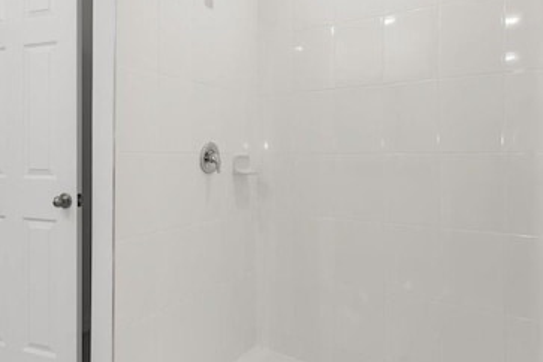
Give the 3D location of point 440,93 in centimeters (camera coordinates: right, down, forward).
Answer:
(73, -39, 211)

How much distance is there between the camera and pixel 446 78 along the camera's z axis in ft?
6.88

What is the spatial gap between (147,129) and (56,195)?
1.69 feet

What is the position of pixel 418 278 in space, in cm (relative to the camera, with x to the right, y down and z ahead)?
(65, 44, 222)

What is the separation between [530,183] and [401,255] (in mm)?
601

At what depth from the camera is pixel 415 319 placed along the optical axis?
7.31 ft

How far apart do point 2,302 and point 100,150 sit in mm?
925

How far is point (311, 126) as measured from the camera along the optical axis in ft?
7.90

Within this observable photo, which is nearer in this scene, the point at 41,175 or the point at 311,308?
the point at 41,175

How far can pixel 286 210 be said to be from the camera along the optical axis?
252 centimetres

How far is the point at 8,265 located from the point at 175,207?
83 centimetres

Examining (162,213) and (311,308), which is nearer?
(162,213)

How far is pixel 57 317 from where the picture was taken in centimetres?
190

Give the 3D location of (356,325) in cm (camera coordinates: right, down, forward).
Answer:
(40, 71, 236)

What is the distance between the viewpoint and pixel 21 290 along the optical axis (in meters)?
1.94

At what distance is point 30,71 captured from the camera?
188 cm

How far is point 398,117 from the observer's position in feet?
7.22

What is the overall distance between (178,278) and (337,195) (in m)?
0.90

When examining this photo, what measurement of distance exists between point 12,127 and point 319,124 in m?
1.50

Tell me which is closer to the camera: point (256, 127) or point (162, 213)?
point (162, 213)

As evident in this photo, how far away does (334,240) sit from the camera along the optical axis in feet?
7.85
